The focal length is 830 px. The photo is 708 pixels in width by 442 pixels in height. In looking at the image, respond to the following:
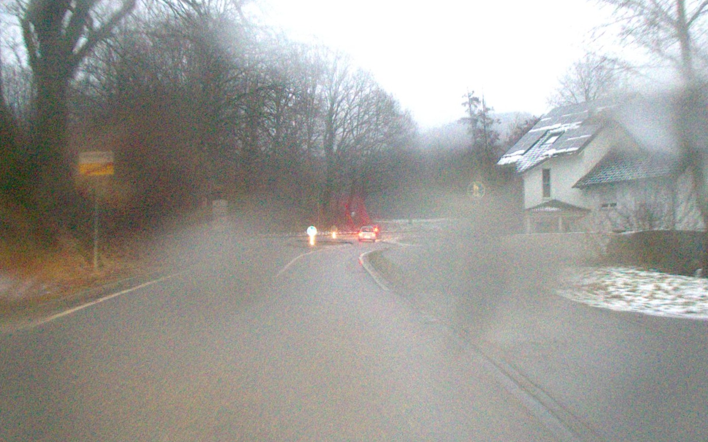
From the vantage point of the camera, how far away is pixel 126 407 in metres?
6.90

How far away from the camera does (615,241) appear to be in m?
25.8

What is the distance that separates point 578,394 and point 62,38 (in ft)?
45.4

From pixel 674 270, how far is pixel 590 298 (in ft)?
25.0

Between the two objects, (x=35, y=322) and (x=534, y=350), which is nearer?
(x=534, y=350)

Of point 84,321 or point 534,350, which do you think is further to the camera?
point 84,321

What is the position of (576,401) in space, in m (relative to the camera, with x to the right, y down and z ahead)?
(1.97, 1.52, 7.43)

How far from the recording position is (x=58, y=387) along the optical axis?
753 cm

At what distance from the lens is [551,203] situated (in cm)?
6102

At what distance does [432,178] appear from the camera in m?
29.6

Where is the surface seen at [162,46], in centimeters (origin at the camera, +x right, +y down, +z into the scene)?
(-433, -376, 1877)

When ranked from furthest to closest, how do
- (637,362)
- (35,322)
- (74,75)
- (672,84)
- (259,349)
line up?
(672,84)
(74,75)
(35,322)
(259,349)
(637,362)

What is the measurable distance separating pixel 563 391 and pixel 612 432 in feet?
4.62

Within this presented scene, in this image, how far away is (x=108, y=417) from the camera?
21.3ft

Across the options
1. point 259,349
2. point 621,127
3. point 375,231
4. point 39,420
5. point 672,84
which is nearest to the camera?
point 39,420

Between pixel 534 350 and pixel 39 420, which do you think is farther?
pixel 534 350

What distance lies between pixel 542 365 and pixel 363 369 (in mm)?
2067

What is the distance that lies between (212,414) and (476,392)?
2.45 meters

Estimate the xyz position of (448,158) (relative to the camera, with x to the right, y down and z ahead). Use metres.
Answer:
(3.32, -2.10, 29.55)

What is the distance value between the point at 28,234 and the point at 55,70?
338 cm

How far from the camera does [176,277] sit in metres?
23.8

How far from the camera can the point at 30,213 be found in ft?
57.5

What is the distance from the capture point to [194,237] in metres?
40.9
